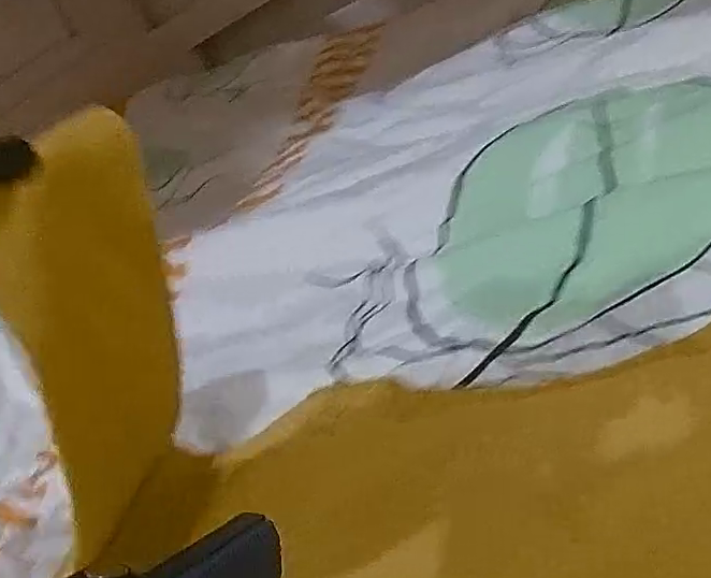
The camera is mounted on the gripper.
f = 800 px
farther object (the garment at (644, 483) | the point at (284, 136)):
The point at (284, 136)
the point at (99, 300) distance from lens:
282 millimetres
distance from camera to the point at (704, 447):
241 millimetres
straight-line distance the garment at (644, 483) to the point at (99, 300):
201 millimetres
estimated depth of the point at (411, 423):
358 millimetres
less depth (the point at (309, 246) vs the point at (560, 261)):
The point at (560, 261)
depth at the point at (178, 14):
1372 millimetres
